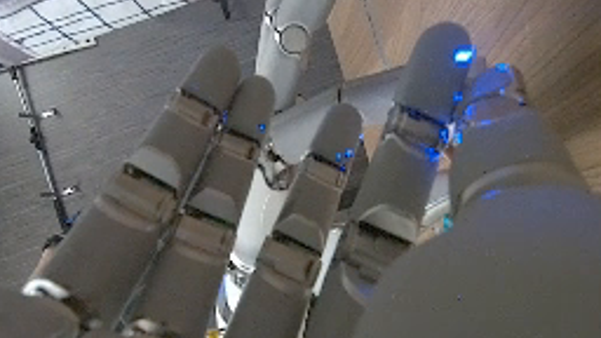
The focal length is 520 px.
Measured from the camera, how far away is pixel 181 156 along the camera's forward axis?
123mm

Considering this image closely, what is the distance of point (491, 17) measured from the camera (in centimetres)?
42.0

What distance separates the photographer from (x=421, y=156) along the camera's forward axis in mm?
128

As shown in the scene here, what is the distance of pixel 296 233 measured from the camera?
0.473 feet

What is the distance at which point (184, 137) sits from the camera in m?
0.13

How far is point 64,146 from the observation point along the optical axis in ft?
6.44

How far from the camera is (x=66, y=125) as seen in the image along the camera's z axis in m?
1.97
